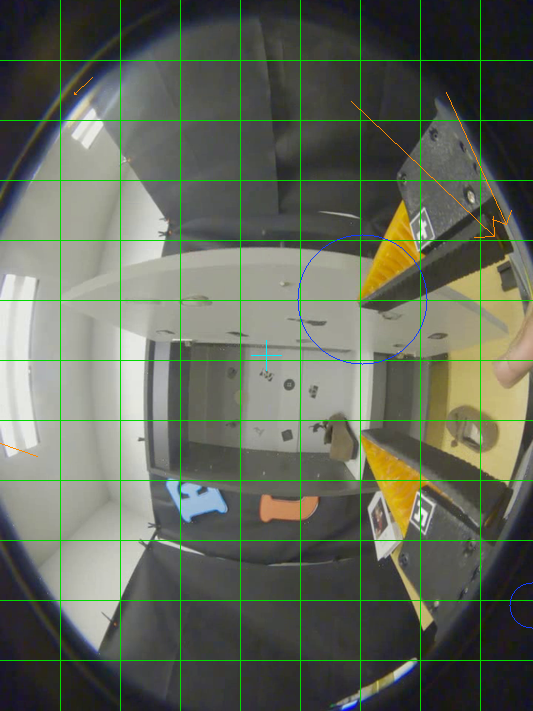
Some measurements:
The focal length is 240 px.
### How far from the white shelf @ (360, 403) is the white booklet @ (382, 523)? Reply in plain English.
Roughly 54 cm.

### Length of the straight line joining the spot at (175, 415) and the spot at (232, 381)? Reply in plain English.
Roughly 26 cm in a straight line.

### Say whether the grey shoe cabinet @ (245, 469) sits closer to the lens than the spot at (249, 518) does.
yes

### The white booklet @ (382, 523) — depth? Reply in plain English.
63 cm from the camera.

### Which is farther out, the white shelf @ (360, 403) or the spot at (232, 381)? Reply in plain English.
My answer is the spot at (232, 381).

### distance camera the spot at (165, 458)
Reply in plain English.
Estimated at 56 cm.

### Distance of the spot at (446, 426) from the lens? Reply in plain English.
Somewhere near 45 cm.

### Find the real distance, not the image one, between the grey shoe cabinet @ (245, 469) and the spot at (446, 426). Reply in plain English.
Best guess: 65 cm.

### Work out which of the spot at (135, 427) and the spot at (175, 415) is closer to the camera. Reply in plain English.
The spot at (175, 415).

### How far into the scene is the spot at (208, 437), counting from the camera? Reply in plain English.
82 cm from the camera.

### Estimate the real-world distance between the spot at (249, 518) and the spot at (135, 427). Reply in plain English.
Estimated: 145 cm.

